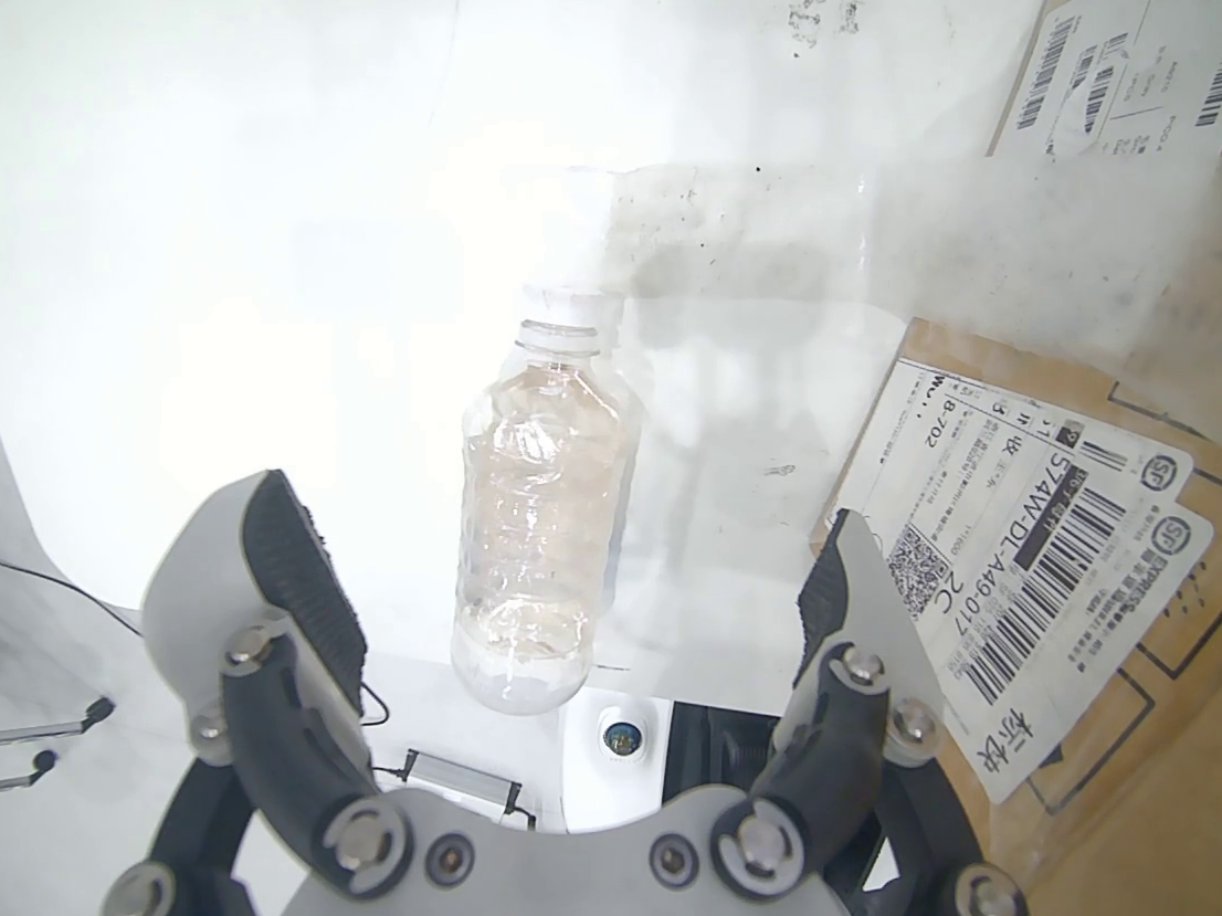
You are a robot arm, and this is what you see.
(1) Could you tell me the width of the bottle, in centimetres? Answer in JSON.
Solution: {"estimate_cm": 6.2}
